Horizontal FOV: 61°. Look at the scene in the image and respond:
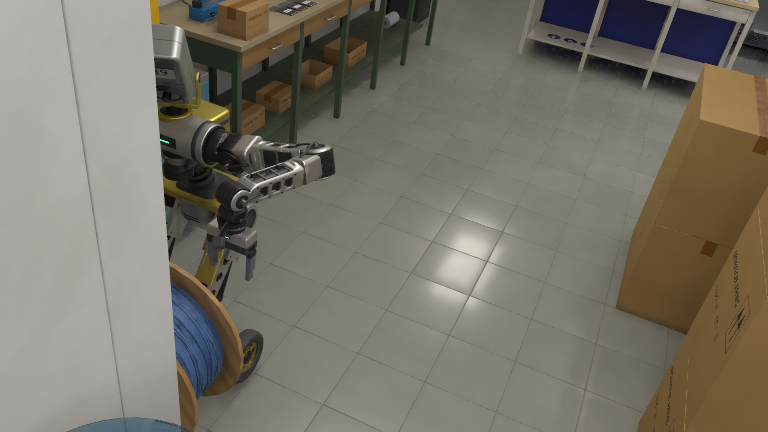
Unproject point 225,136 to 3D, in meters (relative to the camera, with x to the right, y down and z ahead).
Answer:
(-0.445, -0.223, 1.848)

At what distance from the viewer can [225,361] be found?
162.7 centimetres

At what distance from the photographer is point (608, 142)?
4697 millimetres

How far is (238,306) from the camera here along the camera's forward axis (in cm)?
286.6

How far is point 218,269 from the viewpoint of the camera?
2.15 m

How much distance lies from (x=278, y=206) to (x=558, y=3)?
154.58 inches

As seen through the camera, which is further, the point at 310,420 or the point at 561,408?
the point at 561,408

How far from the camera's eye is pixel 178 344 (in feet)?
4.86

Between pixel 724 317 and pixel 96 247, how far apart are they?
179.6 centimetres

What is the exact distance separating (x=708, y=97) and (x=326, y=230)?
6.161 feet

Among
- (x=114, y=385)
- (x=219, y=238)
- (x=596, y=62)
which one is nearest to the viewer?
(x=114, y=385)

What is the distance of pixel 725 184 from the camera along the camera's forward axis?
8.818ft

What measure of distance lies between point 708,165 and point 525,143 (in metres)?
1.89

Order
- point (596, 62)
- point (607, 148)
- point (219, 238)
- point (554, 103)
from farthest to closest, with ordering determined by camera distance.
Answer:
point (596, 62) → point (554, 103) → point (607, 148) → point (219, 238)

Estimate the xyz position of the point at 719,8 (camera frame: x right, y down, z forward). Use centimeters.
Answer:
(259.4, -160.4, 508.5)

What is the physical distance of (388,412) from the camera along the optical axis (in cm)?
250.5

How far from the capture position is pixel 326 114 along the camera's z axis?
448.6 centimetres

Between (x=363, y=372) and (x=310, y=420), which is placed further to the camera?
(x=363, y=372)

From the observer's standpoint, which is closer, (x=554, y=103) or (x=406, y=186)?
(x=406, y=186)

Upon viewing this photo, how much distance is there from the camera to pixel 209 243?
5.188 ft

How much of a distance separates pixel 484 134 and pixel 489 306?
177.9cm

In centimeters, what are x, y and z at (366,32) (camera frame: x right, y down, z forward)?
(-14.3, -150.4, 539.1)

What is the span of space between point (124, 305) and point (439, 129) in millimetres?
3789
